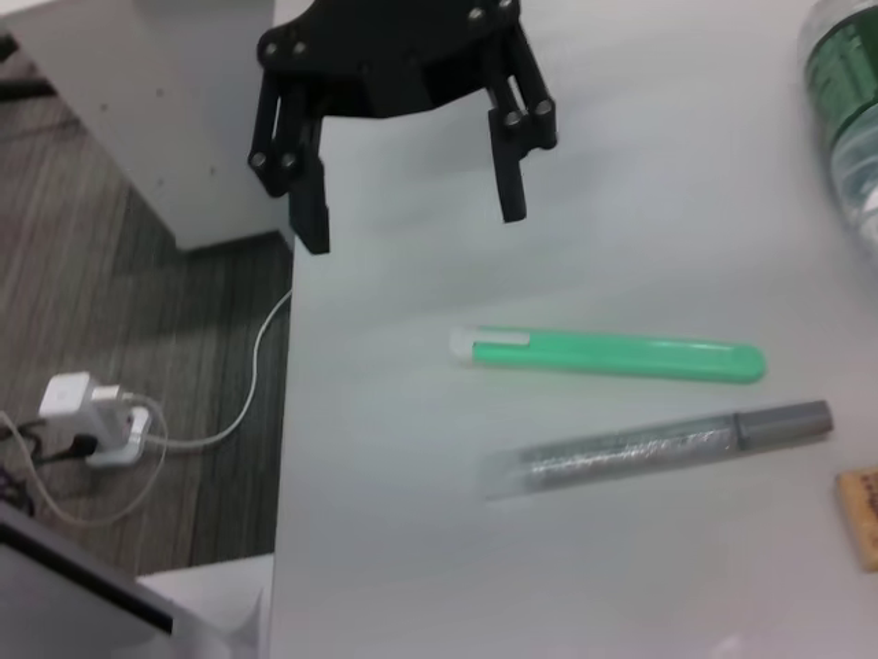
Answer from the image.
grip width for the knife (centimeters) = 1.7
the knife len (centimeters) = 13.0
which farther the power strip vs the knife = power strip
